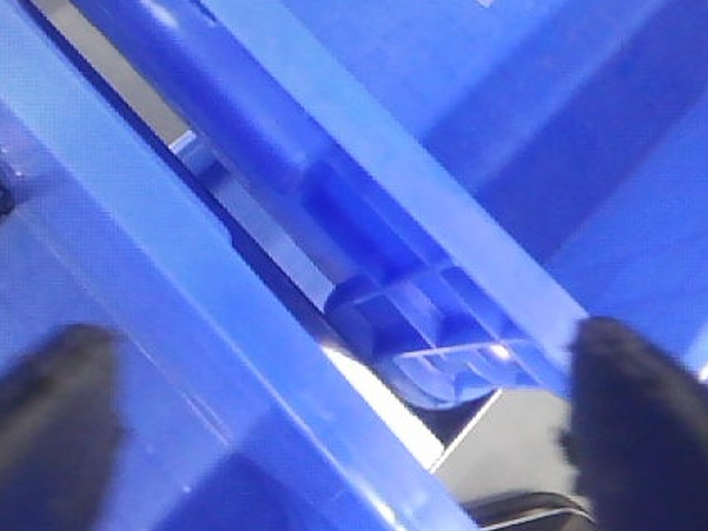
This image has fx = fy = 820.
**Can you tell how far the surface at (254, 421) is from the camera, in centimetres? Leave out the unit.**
25.7

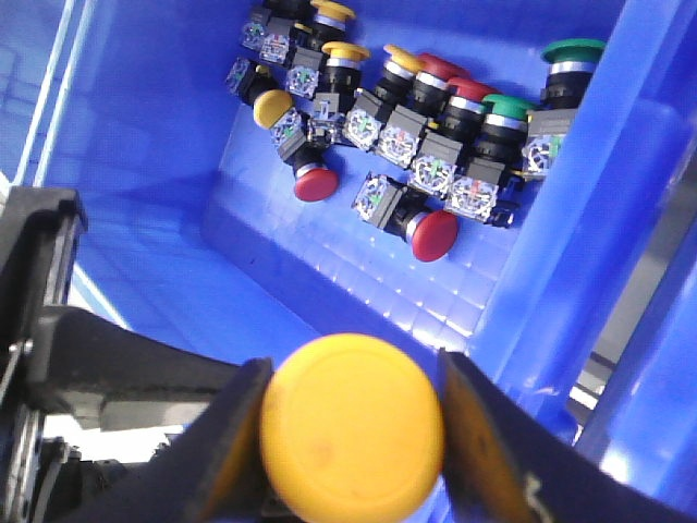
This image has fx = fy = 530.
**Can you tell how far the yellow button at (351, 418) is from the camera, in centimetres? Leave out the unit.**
10.1

